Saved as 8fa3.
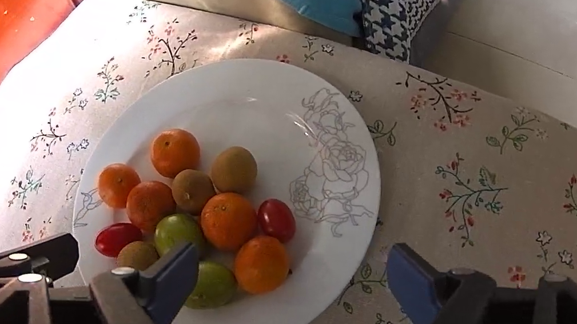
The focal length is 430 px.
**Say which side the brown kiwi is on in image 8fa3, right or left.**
left

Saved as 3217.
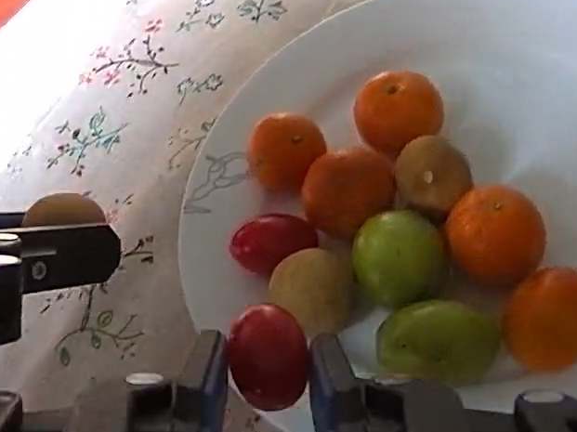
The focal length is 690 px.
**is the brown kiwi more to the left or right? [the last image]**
right

